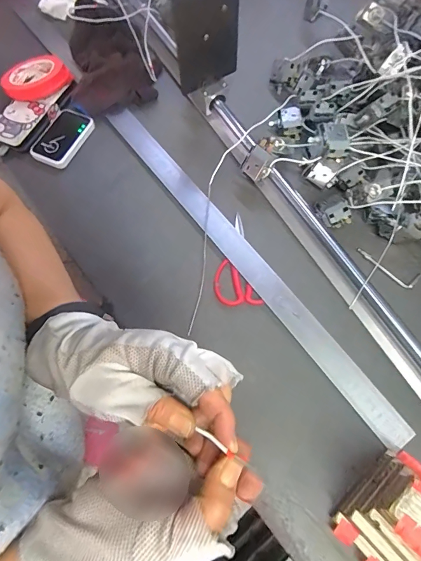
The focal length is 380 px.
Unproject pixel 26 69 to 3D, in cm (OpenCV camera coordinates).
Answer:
(-33.7, -38.6, 67.1)

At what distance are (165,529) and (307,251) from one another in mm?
406

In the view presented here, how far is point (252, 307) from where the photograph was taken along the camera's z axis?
0.51m

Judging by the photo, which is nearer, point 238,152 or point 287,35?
point 238,152

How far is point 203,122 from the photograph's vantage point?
635 mm

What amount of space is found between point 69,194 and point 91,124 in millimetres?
125

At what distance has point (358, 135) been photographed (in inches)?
21.64

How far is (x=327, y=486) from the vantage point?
438 millimetres

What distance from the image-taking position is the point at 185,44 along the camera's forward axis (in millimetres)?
526

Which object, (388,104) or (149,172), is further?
(149,172)

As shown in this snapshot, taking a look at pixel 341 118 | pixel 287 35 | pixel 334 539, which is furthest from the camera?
pixel 287 35

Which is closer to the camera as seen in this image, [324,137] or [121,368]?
[121,368]

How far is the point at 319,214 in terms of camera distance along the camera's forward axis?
0.53 m

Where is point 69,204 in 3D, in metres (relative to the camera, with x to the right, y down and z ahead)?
(-0.224, -0.120, 0.591)

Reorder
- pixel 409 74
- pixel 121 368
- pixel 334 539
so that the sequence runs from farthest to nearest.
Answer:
pixel 409 74, pixel 334 539, pixel 121 368

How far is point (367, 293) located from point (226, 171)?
0.907ft

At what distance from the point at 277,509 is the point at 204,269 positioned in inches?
11.64

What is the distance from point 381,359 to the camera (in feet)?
1.59

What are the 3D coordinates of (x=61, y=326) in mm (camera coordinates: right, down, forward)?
(-103, 32, 262)

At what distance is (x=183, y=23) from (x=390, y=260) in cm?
43.0

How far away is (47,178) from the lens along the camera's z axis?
602 millimetres

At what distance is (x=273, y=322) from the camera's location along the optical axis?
19.79 inches

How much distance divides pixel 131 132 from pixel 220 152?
0.15 meters
